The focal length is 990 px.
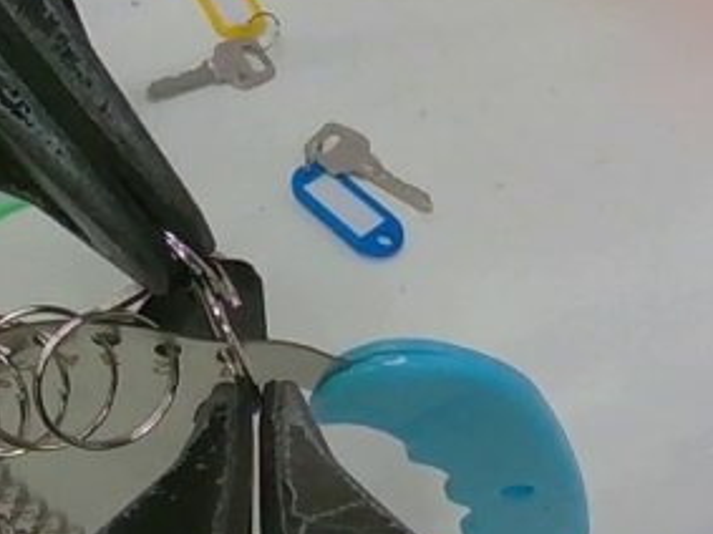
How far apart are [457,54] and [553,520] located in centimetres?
25.6

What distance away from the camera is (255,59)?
395mm

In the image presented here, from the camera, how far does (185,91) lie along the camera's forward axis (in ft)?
1.251

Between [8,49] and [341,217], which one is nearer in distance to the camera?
[8,49]

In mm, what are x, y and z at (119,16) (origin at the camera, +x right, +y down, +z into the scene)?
(-98, -103, 399)

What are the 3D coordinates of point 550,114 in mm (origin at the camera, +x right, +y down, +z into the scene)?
(76, -61, 403)

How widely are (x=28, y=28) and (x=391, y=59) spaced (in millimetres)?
293

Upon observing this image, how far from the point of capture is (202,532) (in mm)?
86

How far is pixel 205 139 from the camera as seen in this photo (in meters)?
0.370

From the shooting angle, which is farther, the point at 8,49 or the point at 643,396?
the point at 643,396

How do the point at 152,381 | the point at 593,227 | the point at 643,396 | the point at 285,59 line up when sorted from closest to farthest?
the point at 152,381, the point at 643,396, the point at 593,227, the point at 285,59

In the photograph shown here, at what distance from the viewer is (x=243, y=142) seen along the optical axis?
1.220ft

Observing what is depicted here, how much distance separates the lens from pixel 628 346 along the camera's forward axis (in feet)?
1.140

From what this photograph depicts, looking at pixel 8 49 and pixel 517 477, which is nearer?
pixel 8 49

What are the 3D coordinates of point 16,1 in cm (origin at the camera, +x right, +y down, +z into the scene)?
(-4.4, -3.4, 12.3)

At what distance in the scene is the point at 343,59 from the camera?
0.403 metres

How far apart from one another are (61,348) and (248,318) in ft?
0.098

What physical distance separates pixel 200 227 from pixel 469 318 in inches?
8.46

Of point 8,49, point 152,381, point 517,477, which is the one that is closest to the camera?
point 8,49

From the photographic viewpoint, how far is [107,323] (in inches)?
5.93

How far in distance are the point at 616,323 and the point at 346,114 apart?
0.421 ft

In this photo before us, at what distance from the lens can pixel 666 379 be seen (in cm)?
34.3

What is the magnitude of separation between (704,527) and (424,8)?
0.236 metres
